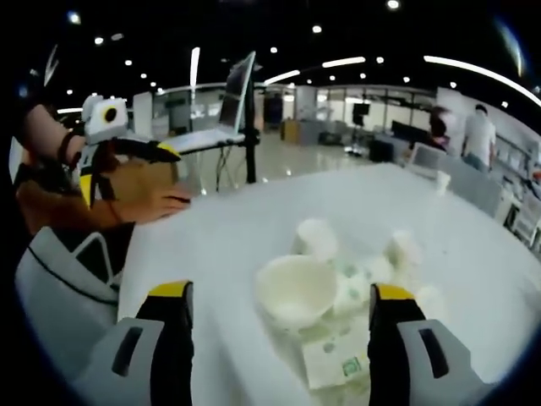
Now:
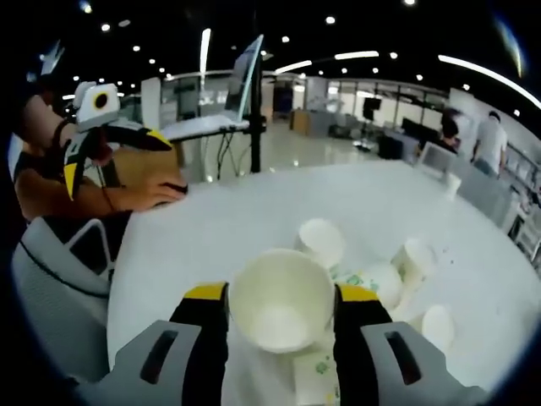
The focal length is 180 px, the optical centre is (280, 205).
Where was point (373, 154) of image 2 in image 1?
[364, 158]
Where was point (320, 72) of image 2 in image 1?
[309, 81]
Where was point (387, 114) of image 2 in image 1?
[376, 118]
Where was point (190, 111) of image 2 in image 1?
[182, 125]
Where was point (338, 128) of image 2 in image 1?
[329, 135]
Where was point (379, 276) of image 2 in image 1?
[373, 266]
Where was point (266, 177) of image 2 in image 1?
[263, 186]
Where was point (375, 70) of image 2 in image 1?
[363, 76]
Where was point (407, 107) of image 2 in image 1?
[396, 110]
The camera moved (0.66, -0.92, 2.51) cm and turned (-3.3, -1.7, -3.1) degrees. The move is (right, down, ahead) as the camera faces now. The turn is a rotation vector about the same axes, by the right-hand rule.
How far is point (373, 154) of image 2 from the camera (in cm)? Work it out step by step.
Match in image 1: (364, 158)
Lens distortion: too large to triangulate
Depth by eye ~ 389.5 cm
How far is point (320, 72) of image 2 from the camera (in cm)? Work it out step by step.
Match in image 1: (309, 81)
Lens distortion: too large to triangulate
Depth by eye ~ 479.9 cm
